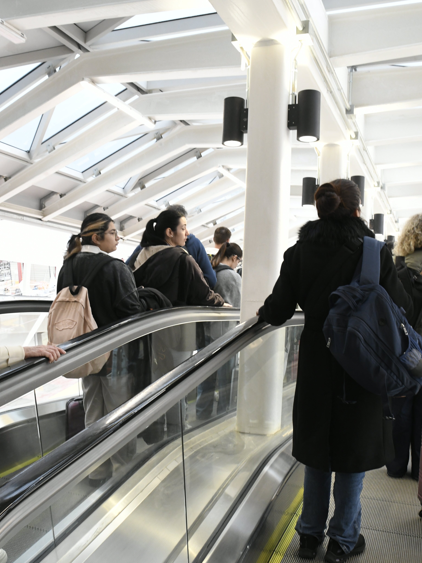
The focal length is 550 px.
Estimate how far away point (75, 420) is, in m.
3.21
